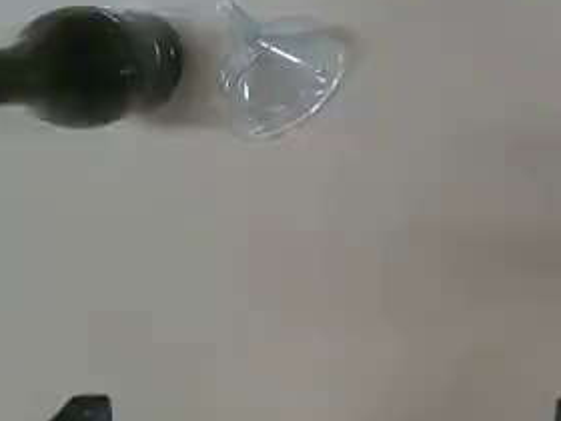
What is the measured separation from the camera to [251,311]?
0.71 m

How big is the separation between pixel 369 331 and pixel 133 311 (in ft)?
0.70

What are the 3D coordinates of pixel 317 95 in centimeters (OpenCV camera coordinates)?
(3.2, -9.9, 66.4)

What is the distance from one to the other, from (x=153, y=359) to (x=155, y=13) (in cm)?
31.0

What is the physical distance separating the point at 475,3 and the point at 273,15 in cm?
17.1

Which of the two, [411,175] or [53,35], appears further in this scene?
[411,175]

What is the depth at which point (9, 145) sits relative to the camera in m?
0.71

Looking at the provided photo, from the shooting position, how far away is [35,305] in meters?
0.74

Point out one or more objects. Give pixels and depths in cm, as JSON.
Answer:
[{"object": "bottle", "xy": [55, 69], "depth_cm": 48.9}]

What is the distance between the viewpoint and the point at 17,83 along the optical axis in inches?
17.70

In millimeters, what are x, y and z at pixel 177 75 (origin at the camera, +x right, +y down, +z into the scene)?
(-85, -114, 663)

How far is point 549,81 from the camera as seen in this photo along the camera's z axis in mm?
636

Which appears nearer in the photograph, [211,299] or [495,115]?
[495,115]

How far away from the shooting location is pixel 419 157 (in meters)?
0.67

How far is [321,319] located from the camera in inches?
27.84

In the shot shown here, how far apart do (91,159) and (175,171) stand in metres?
0.07

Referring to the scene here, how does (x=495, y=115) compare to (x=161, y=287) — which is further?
(x=161, y=287)

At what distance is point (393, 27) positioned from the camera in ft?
2.11
